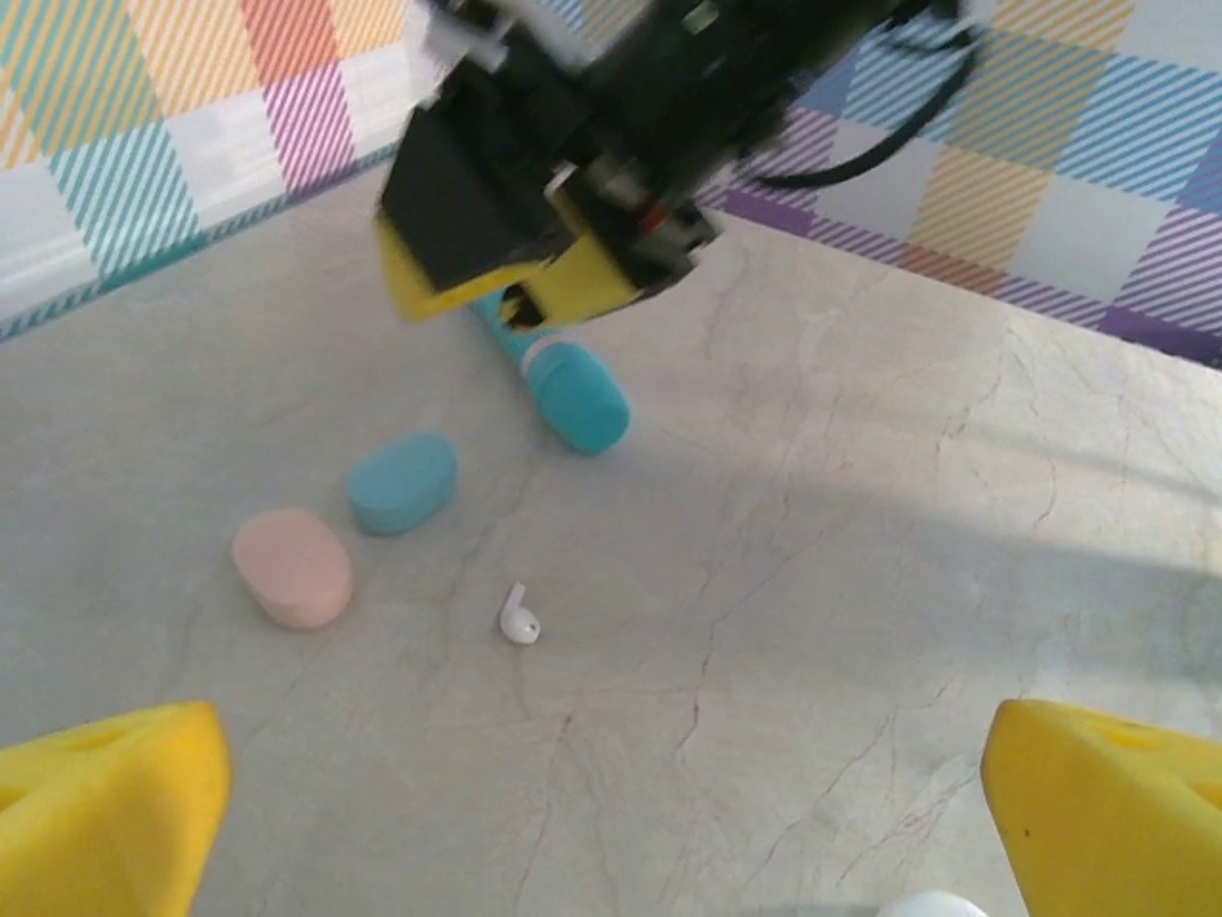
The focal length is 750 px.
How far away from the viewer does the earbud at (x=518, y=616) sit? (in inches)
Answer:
13.1
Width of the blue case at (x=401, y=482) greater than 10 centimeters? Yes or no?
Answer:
no
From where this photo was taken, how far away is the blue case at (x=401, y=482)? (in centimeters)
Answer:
36.7
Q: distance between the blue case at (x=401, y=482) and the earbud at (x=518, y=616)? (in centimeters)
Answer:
9.1
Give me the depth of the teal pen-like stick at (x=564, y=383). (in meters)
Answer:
0.411
